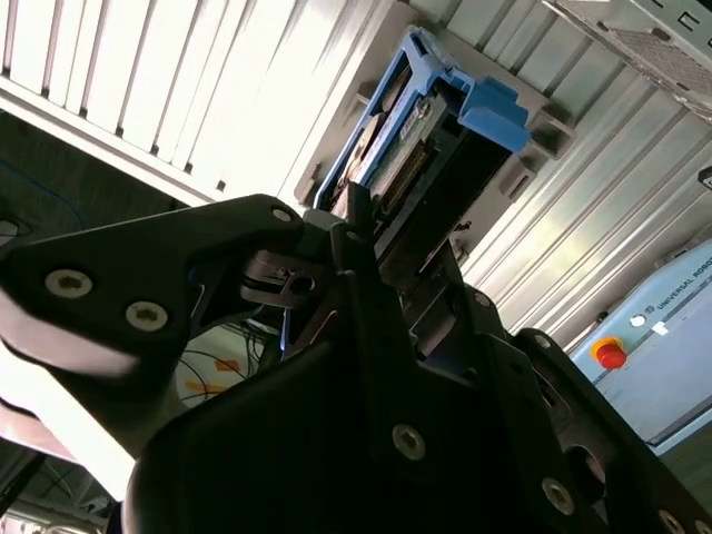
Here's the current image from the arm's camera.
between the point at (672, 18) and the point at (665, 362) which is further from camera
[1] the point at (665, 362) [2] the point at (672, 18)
1
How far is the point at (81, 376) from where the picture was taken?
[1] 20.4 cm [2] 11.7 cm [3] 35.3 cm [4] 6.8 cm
4
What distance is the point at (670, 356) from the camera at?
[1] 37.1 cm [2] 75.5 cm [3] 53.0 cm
3
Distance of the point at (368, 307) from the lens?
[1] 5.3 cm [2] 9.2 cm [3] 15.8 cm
2
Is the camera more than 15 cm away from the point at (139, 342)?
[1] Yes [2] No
2
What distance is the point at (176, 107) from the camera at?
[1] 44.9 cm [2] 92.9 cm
1
